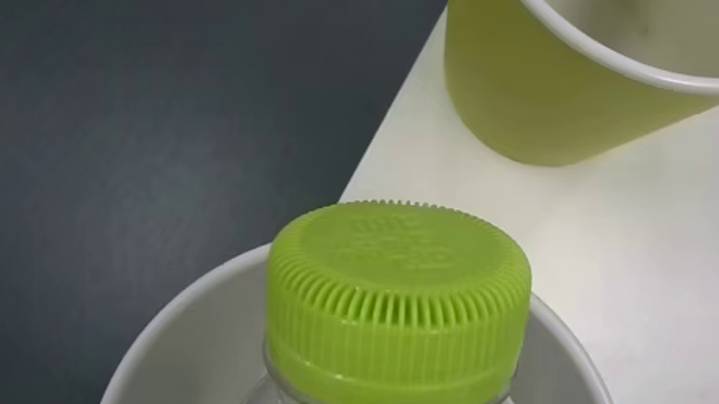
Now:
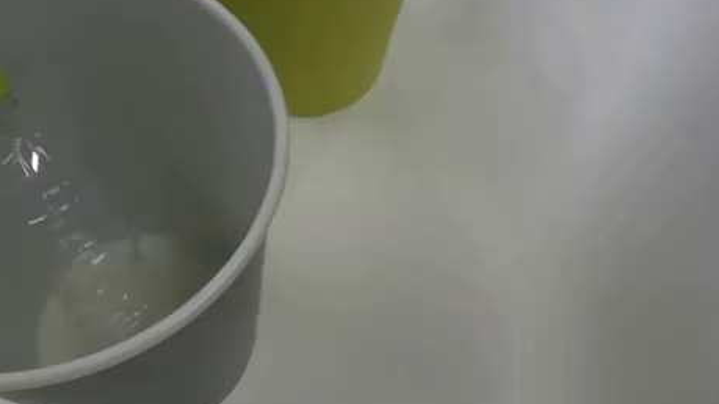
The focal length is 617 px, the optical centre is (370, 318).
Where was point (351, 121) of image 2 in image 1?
[596, 175]
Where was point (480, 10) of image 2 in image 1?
out of view
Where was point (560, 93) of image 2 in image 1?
out of view
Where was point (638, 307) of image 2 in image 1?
out of view
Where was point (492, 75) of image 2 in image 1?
out of view
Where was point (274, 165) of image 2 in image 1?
out of view
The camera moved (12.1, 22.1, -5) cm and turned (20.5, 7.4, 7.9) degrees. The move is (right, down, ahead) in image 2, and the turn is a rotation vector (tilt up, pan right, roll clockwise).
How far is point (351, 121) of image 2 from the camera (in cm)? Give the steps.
Match in image 1: (596, 175)
Lens distortion: small
Corrected for the turn = (596, 175) rotated by (-20.5, -7.4, -7.9) degrees = (499, 377)
Disparity in y = 377 - 121 = 256 px
Pixels from centre = 377 - 318 = 59 px
Depth = (focal length * move down - pixels from centre * move ahead) / disparity = (617 * 22.1 - 59 * (-5)) / 256 = (13635.7 - (-295)) / 256 = 13930.7 / 256 = 54.4 cm
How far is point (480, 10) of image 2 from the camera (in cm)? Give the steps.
Match in image 1: out of view, so can't triangulate
Depth by eye: about 61.2 cm
